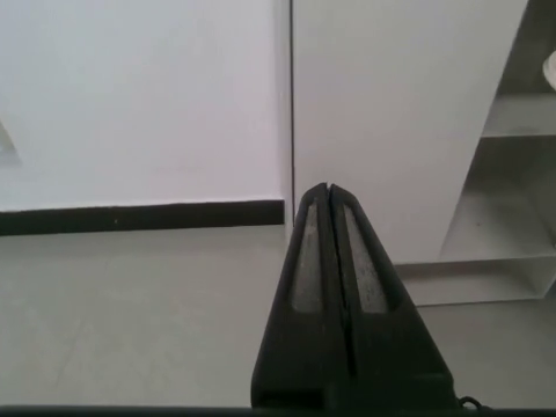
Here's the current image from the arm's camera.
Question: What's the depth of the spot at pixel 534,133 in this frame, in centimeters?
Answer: 49.4

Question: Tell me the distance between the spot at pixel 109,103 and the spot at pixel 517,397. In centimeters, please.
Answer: 81.1

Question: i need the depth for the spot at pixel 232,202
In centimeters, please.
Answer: 76.8

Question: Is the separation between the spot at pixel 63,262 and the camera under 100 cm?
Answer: Yes

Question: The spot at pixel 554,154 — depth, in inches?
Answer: 23.6

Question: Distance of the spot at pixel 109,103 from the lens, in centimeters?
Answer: 65.3

